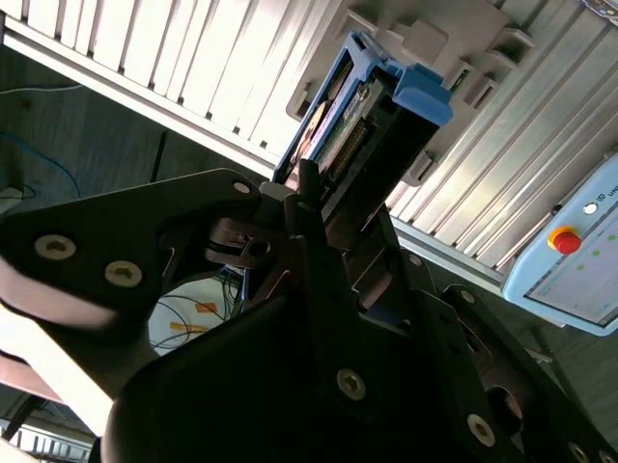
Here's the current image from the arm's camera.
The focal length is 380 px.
The distance of point (144, 143) from the pendant at pixel (579, 251) is about 1348mm.
The Euclidean distance from point (57, 226) to the disk at pixel (359, 126) measures 100mm.
In the real scene, point (261, 380) and point (555, 63) are separated by 520mm, point to point.
Measured in 3D, the distance from point (62, 96) to point (473, 415) is 1612mm.
